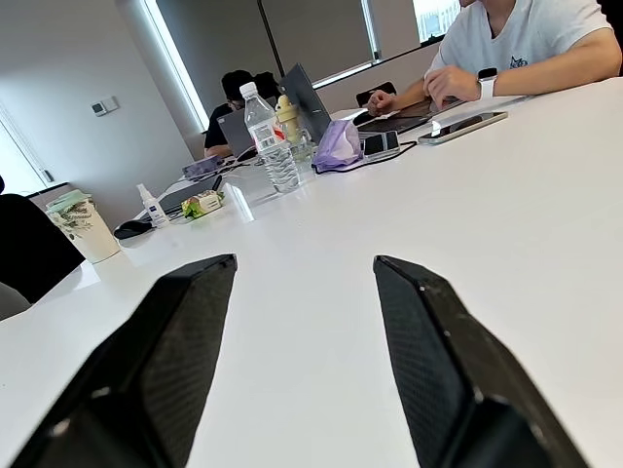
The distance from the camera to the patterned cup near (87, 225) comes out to 24.7 in.
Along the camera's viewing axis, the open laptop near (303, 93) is 32.1 in out.
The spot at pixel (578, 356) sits 6.1 in from the camera.
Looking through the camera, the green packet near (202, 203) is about 28.4 in away.
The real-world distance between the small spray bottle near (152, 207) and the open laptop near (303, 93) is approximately 19.8 in.
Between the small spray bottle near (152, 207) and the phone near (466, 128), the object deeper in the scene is the small spray bottle.
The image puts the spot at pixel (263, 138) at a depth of 23.6 in.
